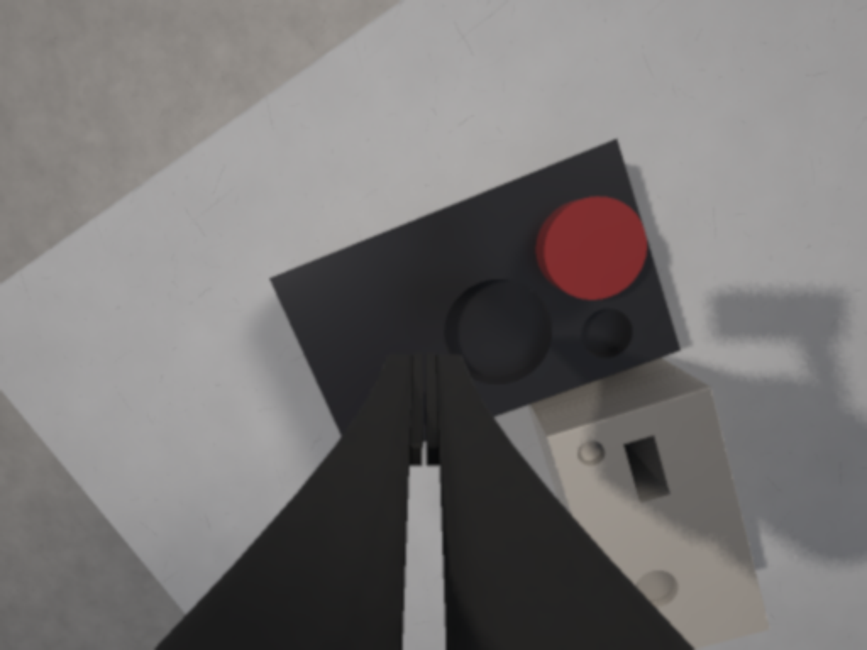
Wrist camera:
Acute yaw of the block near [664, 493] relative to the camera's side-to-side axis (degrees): 71°
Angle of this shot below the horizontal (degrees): 79°
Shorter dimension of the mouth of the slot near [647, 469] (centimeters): 1.4cm
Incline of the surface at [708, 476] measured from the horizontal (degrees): 0°
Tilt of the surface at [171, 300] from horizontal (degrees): 0°
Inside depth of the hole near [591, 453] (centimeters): 0.5cm
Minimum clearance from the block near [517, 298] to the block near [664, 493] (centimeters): 0.9cm
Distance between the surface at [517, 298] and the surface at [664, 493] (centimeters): 11.3cm
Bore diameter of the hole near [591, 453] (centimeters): 1.2cm
